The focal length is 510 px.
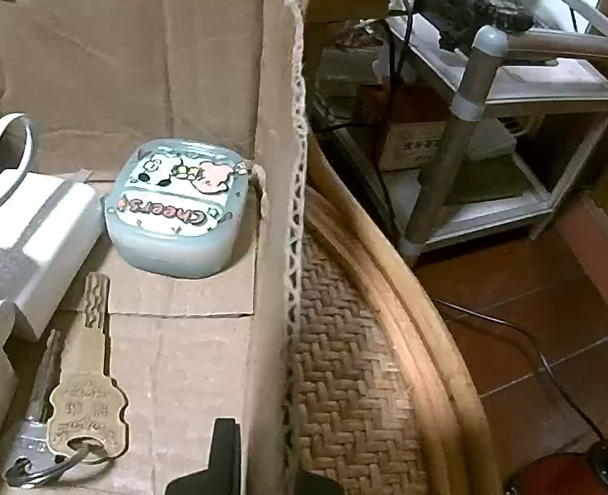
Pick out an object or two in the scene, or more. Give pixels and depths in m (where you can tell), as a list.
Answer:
- ring (81, 402)
- cardboard box (279, 253)
- grey cartoon case (180, 212): 0.194 m

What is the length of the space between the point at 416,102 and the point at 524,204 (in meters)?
0.271

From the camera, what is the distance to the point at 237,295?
0.664 feet

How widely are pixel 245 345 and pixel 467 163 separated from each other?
2.457 feet

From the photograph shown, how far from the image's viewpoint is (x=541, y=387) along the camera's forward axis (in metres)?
0.714

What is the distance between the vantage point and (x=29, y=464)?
14.6 centimetres

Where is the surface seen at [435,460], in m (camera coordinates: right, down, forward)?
(0.051, 0.079, 0.176)

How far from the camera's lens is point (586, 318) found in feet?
2.651

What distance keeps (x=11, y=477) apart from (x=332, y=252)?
16.2 centimetres

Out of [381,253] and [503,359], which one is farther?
[503,359]

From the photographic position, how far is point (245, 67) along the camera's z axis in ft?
0.644

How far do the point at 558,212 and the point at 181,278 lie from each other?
912mm

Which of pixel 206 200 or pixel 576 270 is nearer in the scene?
pixel 206 200

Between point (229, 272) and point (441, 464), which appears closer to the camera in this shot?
point (441, 464)

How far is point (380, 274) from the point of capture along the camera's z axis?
22.3 centimetres

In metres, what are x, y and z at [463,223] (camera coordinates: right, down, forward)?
(0.250, -0.040, 0.772)

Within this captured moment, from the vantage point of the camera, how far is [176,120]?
0.214 m

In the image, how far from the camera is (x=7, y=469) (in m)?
0.143
